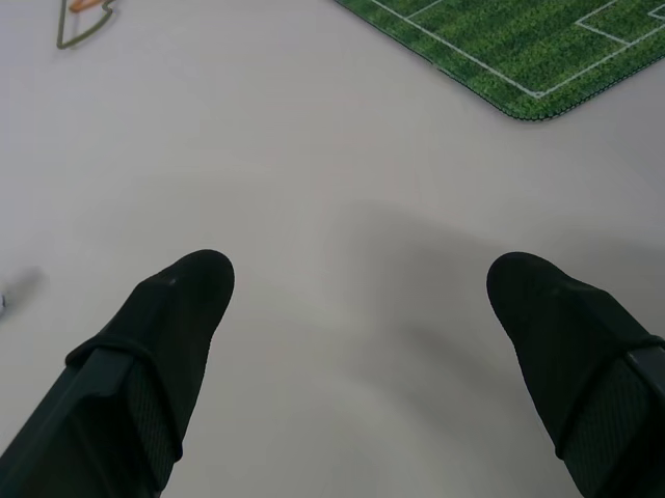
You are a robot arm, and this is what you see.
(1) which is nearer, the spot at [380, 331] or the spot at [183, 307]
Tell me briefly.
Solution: Closer: the spot at [183, 307]
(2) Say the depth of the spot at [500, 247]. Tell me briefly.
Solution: The camera is 13.1 centimetres from the spot at [500, 247].
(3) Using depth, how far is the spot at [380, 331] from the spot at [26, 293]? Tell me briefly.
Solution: About 17.8 centimetres.
